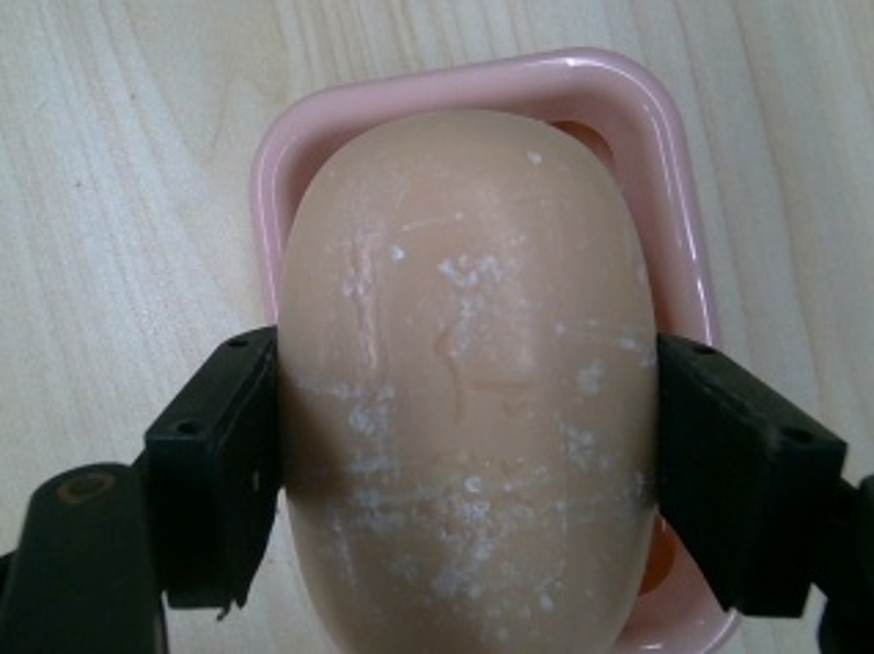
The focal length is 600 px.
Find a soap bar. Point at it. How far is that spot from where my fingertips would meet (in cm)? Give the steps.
Where the fingertips would meet: at (450, 358), depth ≈ 11.2 cm
Soap bar: at (471, 383), depth ≈ 7.2 cm
Ahead = object depth − fingertip depth = 7.2 − 11.2 = -4.0 cm
Right of the fingertips ≈ -0.1 cm
Down from the fingertips ≈ 0.1 cm
Straight-line distance = √(ahead² + right² + down²) = √((-4.0)² + (-0.1)² + 0.1²) = 4.0 cm
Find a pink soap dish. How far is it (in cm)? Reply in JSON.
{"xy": [584, 89], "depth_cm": 11.6}
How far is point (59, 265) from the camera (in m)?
0.150
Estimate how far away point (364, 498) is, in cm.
7.5
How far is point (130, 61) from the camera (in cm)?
15.0
